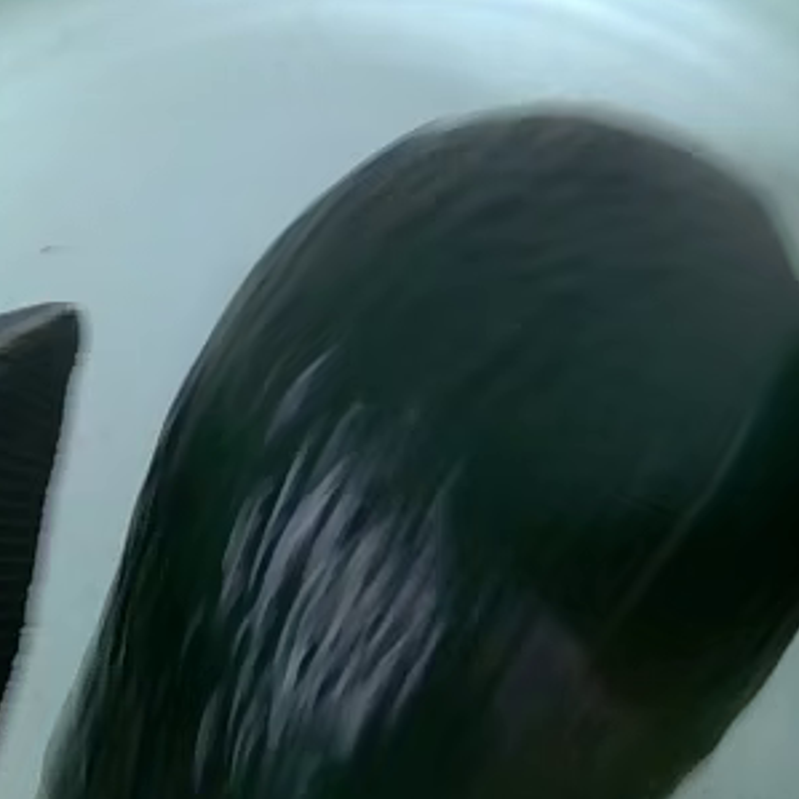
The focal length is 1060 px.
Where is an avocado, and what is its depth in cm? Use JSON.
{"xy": [476, 546], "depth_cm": 7.2}
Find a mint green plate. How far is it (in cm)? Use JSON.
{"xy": [78, 86], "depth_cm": 16.3}
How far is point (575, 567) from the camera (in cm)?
7.4
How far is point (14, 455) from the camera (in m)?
0.083
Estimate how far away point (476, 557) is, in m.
0.072
